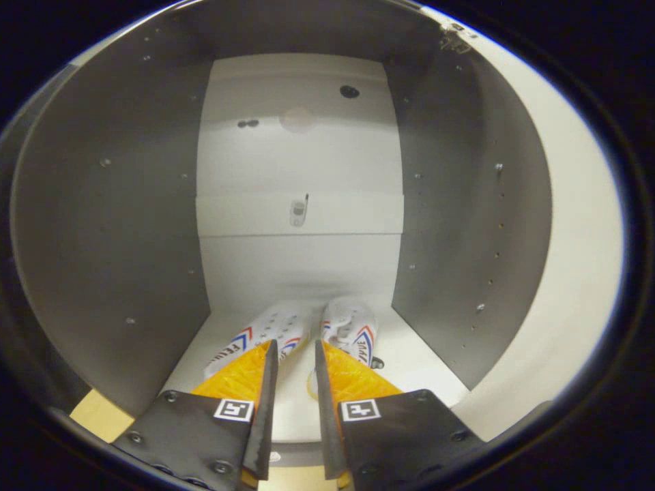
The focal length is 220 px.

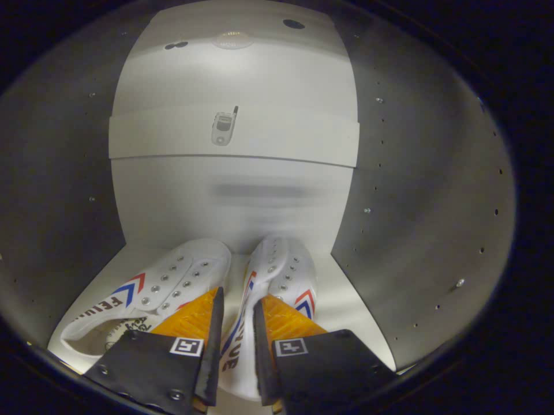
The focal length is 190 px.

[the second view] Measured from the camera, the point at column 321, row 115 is 8 in away.
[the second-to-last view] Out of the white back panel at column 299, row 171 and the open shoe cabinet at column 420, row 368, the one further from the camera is the white back panel.
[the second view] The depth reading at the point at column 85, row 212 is 5 in.
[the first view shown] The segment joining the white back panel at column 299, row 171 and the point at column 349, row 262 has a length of 7 in.
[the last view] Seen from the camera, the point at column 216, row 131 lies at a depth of 8 in.
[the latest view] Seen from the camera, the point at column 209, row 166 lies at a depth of 8 in.
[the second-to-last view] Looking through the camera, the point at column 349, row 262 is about 14 in away.
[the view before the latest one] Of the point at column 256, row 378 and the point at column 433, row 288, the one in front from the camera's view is the point at column 256, row 378.
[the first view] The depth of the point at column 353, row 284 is 15 in.
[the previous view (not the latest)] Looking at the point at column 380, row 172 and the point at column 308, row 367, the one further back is the point at column 380, row 172.
